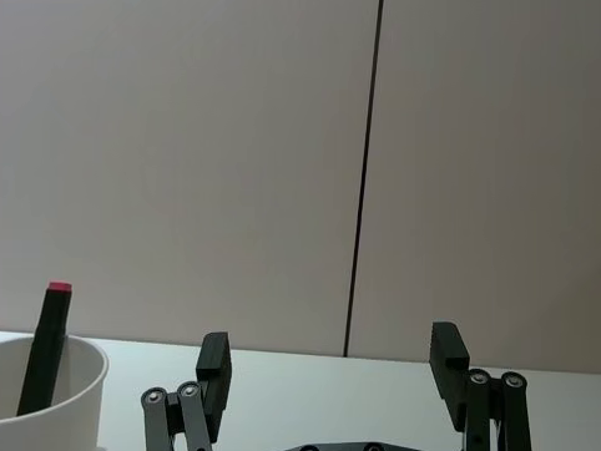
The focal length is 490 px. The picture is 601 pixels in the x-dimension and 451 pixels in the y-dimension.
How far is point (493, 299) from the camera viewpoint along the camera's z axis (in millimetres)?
507

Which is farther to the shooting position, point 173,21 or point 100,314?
point 100,314

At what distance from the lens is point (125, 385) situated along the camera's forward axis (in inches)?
18.15

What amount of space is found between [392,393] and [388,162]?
0.222 meters

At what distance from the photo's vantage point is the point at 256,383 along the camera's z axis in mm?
478

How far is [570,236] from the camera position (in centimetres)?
48.2

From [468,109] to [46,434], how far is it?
40.9 cm

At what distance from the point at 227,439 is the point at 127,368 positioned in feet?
0.457

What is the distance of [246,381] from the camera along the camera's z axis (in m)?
0.479

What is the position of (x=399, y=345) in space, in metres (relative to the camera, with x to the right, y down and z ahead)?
(0.106, 0.128, 0.526)

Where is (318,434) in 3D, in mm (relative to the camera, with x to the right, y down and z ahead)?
(15, 174, 418)

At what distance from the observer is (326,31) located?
0.443 m

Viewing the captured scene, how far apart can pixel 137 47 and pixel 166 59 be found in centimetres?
2.8

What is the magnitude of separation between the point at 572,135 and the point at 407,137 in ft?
0.520

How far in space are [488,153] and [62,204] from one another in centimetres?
42.3

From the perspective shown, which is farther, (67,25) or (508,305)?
(508,305)

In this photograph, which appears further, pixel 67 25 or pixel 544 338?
pixel 544 338

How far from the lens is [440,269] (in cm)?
50.0

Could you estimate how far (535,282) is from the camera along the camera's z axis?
49.8cm

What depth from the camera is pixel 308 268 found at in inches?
19.95

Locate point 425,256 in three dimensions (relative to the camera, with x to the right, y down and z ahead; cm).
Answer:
(12.7, 3.1, 49.7)
